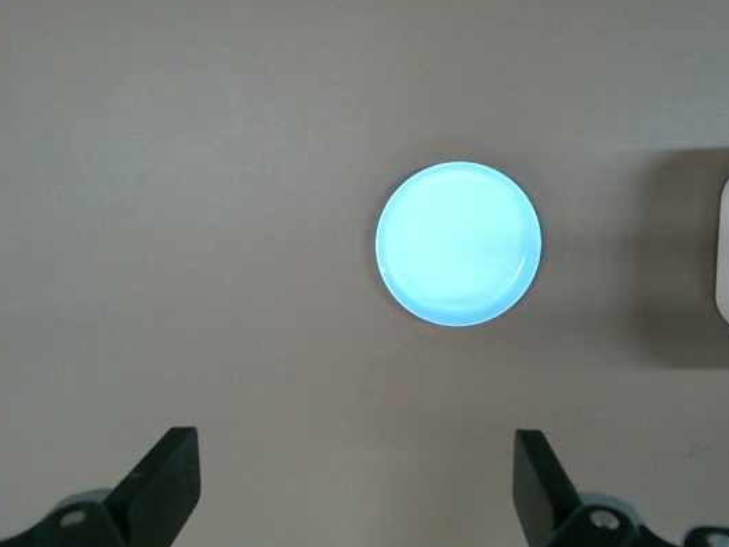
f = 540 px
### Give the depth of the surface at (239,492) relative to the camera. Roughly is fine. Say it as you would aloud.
sixty-eight centimetres

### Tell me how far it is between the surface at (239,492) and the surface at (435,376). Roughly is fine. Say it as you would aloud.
twenty-nine centimetres

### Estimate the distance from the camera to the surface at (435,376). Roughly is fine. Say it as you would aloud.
sixty-four centimetres

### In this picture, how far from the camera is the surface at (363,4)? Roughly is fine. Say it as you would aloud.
fifty-eight centimetres

